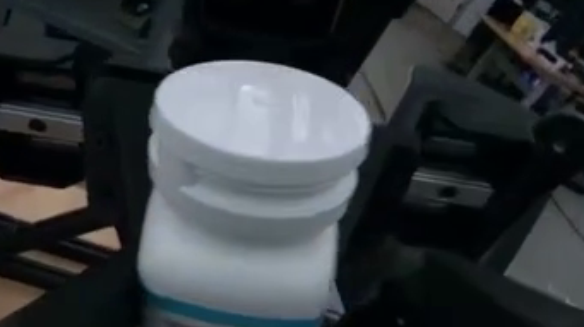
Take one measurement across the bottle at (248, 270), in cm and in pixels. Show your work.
Real size ≈ 3.4 cm
Endpoints: (139, 246), (329, 288)
Size in the image = √((329 - 139)² + (288 - 246)²) = 195 px
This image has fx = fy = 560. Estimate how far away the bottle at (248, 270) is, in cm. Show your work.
Distance from the camera = focal length × real size / size in the image = 560 × 3.4 / 195 = 9.8 cm
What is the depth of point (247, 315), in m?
0.09
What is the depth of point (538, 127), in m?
0.18
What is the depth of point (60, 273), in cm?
62.0
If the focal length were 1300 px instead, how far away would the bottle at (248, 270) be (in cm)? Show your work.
Distance from the camera = focal length × real size / size in the image = 1300 × 3.4 / 195 = 22.7 cm
